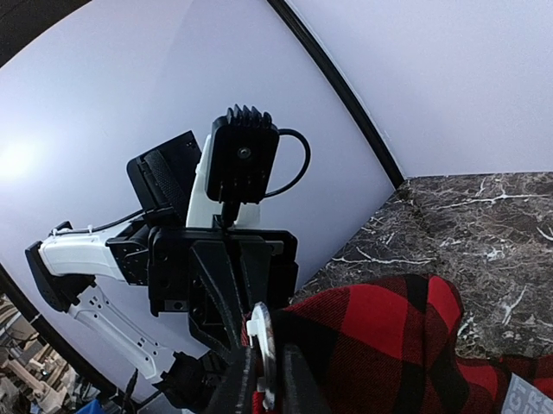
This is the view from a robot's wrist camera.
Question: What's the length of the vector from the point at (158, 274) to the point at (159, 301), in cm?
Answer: about 2.4 centimeters

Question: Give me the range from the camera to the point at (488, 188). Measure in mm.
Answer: about 518 millimeters

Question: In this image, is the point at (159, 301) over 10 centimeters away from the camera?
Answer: yes

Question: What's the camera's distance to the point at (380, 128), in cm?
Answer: about 79.7 centimeters

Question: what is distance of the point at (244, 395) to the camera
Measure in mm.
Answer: about 63 millimeters

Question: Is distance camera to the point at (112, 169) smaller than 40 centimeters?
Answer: no

